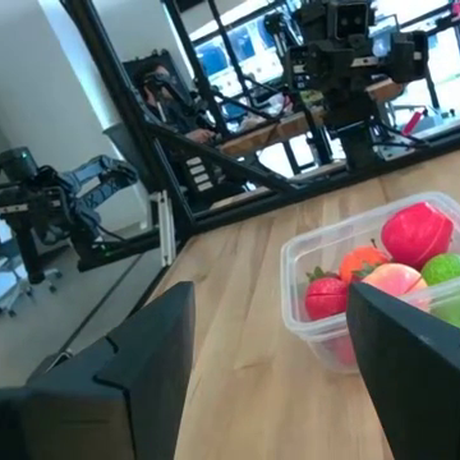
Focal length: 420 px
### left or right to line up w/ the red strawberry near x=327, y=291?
right

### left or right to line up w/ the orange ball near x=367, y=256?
right

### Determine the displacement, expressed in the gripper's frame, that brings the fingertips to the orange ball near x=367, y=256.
10.8 cm right, 10.8 cm down, 26.4 cm forward

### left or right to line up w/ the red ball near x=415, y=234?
right

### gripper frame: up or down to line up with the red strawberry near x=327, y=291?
down

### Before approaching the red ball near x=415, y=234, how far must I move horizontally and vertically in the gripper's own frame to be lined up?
14.5 cm right, 8.0 cm down

